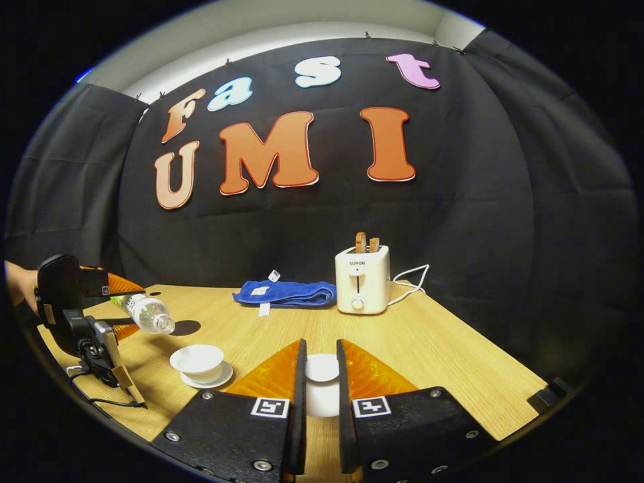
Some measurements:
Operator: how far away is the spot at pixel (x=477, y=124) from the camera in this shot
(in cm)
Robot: Roughly 48.8cm from the viewpoint.
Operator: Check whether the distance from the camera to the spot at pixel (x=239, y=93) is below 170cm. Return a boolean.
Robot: True
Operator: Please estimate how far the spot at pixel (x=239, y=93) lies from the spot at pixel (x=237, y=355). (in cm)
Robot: Roughly 108.7cm in a straight line.
